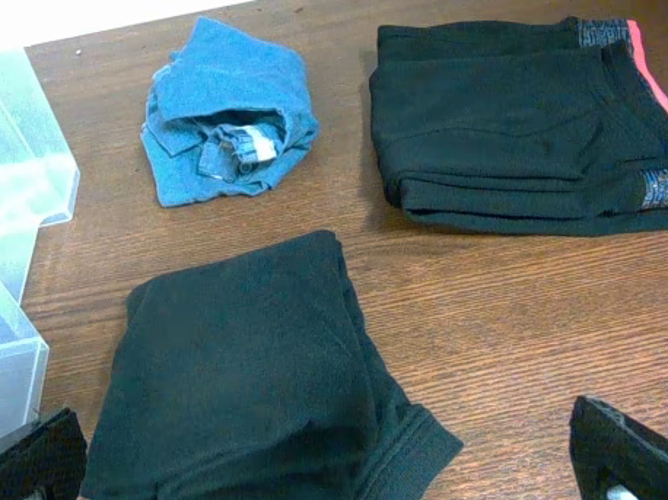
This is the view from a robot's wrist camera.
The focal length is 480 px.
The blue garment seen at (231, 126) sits 25.4 cm from the gripper's fingertips.
